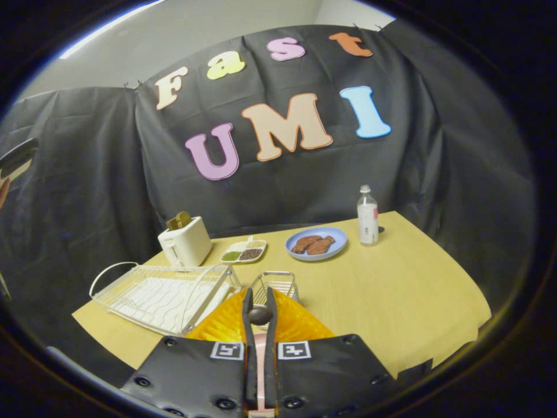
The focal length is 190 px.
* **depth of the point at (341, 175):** 82.4 cm
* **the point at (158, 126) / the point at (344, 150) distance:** 113.0 cm
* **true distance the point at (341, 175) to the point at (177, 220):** 73.6 cm
